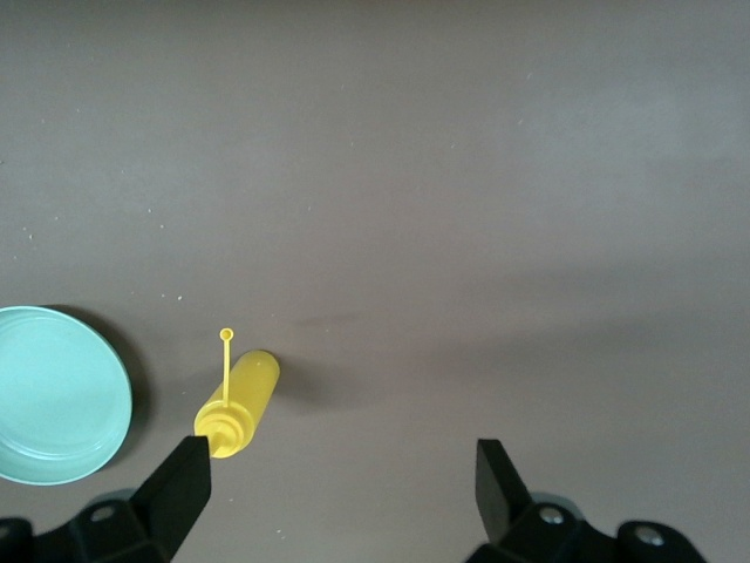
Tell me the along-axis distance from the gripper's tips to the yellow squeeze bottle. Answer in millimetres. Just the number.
181
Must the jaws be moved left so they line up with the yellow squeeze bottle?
yes
